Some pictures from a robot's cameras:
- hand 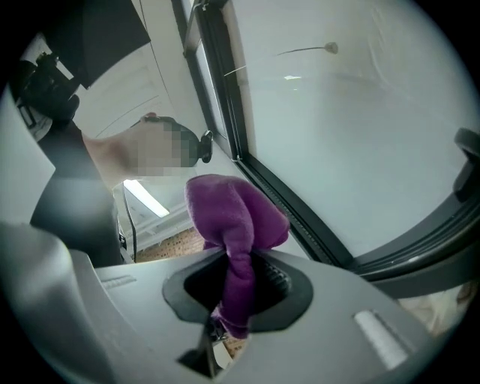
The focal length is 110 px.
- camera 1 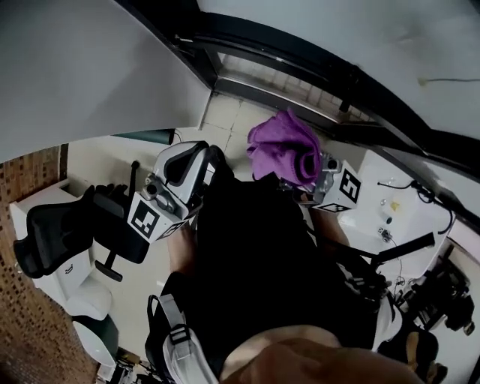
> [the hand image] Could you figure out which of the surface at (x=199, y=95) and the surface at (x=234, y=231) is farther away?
the surface at (x=199, y=95)
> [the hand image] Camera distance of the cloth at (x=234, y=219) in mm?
~95 millimeters
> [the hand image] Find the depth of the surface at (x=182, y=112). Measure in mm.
~1072 millimeters
